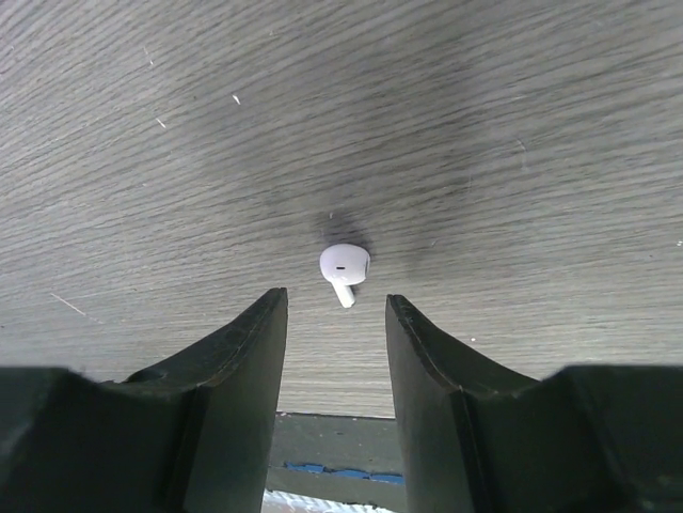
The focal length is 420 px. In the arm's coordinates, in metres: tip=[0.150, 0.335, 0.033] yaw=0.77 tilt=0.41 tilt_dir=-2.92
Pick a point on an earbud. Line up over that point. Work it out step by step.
Earbud: pixel (345, 262)
Spot straight below the gripper: (344, 290)
Offset right in the picture ≈ 0.000 m
Offset up in the picture ≈ 0.013 m
Picture right, in the arm's axes = (cos(yaw), sin(yaw)) = (cos(0.77), sin(0.77)) = (0.718, 0.696)
Picture up, in the arm's axes = (-sin(yaw), cos(yaw)) = (-0.696, 0.718)
Move = offset right * picture right + offset up * picture up = 0.000 * (0.718, 0.696) + 0.013 * (-0.696, 0.718) = (-0.009, 0.009) m
New position = tip + move = (0.150, 0.335) + (-0.009, 0.009) = (0.141, 0.344) m
Length of the move = sqrt((-0.009)^2 + 0.009^2) = 0.013 m
Already lined up (within 0.02 m)? 0.013 < 0.02, so yes
